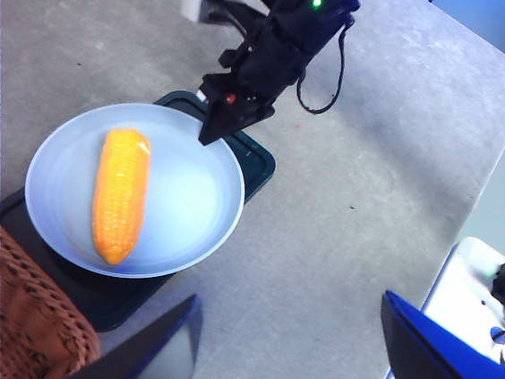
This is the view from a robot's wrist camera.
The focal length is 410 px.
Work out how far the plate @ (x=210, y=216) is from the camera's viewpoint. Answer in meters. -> 0.440 m
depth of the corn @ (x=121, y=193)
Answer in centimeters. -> 38.4 cm
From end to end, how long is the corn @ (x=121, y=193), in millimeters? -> 141 mm
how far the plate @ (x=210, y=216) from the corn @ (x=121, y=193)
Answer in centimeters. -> 9.4 cm
